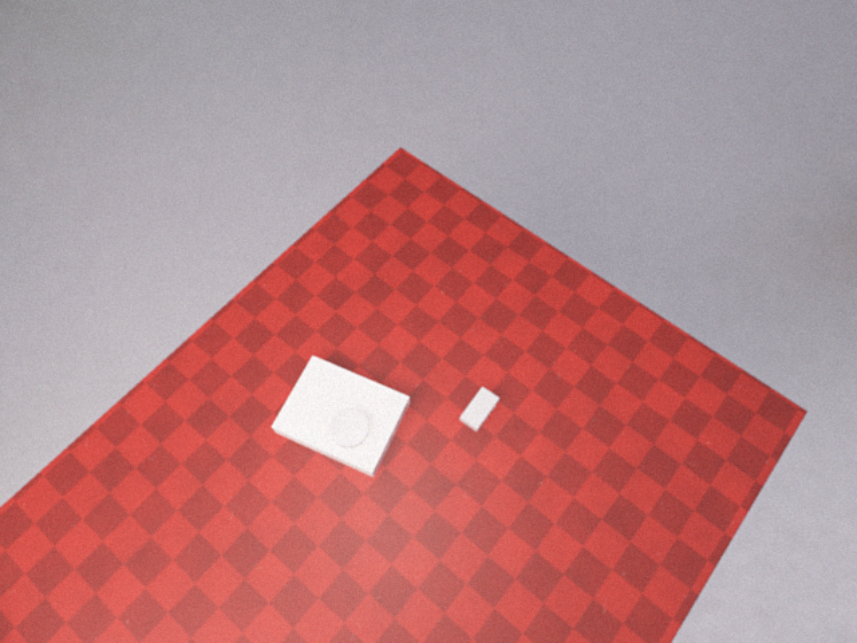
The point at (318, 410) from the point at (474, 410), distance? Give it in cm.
About 20.1 cm
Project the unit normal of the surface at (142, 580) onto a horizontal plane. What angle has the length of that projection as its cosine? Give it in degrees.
About 90°
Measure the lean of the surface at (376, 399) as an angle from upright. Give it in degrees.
About 90°
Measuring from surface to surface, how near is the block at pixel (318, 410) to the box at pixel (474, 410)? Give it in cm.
About 7.0 cm
